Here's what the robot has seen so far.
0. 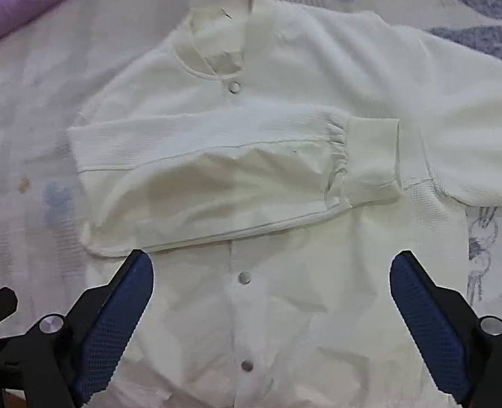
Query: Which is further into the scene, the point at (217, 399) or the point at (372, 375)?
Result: point at (217, 399)
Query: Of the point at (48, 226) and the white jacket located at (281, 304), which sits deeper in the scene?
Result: point at (48, 226)
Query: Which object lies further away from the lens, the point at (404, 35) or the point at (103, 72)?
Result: point at (103, 72)
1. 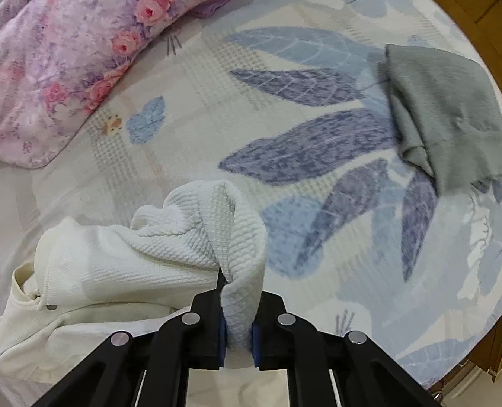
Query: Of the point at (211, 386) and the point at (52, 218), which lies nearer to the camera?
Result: point at (211, 386)
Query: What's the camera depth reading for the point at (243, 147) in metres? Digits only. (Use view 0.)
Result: 0.44
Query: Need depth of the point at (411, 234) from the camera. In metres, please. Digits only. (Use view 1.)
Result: 0.26
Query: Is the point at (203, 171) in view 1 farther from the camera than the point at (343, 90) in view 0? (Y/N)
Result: N
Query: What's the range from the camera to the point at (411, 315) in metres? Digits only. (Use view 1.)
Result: 0.25
